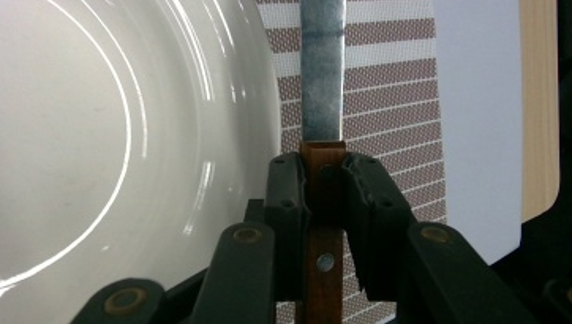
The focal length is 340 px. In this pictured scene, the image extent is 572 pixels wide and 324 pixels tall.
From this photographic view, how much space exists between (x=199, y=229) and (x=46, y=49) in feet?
0.29

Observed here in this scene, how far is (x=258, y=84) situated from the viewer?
0.16m

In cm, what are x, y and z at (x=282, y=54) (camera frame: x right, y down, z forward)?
(-0.2, -5.0, 16.1)

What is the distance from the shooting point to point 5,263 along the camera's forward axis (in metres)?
0.12

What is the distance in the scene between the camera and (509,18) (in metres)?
0.22

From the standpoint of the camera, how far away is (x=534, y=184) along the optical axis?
0.935 ft

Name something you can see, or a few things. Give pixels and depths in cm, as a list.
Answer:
- knife (323, 67): 9.2 cm

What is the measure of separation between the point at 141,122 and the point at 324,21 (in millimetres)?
81

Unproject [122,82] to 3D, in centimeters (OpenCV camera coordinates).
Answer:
(-6.1, -3.0, 12.9)

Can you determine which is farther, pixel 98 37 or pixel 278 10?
pixel 278 10

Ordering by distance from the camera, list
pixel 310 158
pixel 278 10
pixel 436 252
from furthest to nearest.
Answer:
pixel 278 10 > pixel 310 158 > pixel 436 252

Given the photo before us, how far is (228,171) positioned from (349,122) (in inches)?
2.75

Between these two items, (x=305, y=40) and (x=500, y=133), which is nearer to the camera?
(x=305, y=40)

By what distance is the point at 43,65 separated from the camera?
12.0 centimetres

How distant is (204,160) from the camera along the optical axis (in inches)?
5.99

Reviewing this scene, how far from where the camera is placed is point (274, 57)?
0.523 ft

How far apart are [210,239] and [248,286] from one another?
4.36 inches

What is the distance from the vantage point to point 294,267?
0.07m
